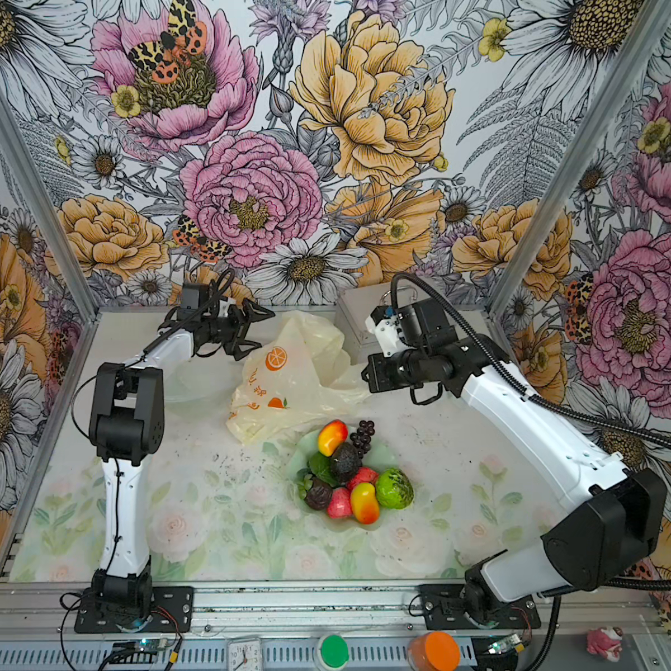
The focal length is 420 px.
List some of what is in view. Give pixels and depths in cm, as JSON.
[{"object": "dark avocado", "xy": [347, 459], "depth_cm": 83.0}, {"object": "green leaf fruit", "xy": [320, 465], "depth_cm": 86.4}, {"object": "dark brown mangosteen", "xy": [319, 496], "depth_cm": 80.8}, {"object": "pink red peach", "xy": [339, 506], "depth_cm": 81.5}, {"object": "dark purple grape bunch", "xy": [361, 438], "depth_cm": 90.5}]
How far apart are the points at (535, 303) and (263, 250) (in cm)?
72.9
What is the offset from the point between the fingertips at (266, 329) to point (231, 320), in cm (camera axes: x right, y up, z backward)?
-7.6, 1.8, 6.8
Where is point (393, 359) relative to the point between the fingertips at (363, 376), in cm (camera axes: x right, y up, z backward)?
2.8, 3.6, 11.6
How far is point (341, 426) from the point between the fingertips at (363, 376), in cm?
13.9
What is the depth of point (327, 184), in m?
0.998
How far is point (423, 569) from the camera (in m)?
0.805
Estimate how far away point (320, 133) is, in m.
0.915
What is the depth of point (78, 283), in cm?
118.3
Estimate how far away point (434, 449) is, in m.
0.971
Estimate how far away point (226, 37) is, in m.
0.787
